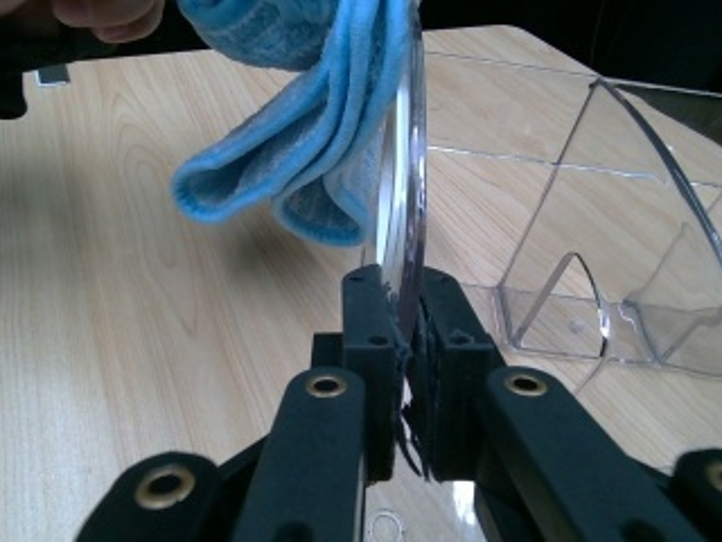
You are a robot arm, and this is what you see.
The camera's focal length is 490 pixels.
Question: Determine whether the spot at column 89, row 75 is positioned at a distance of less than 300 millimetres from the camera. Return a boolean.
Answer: false

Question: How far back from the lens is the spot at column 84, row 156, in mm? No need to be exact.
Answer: The camera is 319 millimetres from the spot at column 84, row 156.

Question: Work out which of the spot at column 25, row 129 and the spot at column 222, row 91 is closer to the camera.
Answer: Closer: the spot at column 25, row 129

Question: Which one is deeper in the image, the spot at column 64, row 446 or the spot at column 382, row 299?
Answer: The spot at column 64, row 446 is further away.

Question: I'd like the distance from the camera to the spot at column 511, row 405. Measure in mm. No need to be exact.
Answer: Roughly 65 millimetres.

